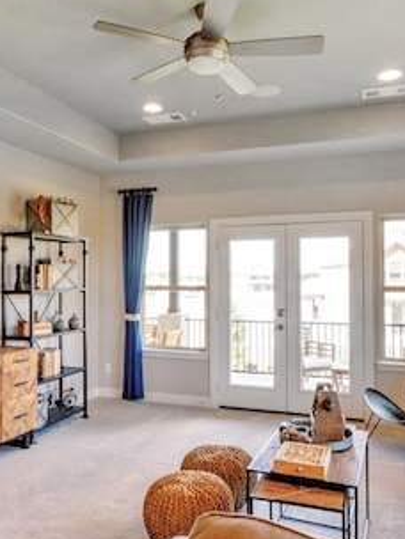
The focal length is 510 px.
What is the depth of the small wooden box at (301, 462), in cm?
250.2
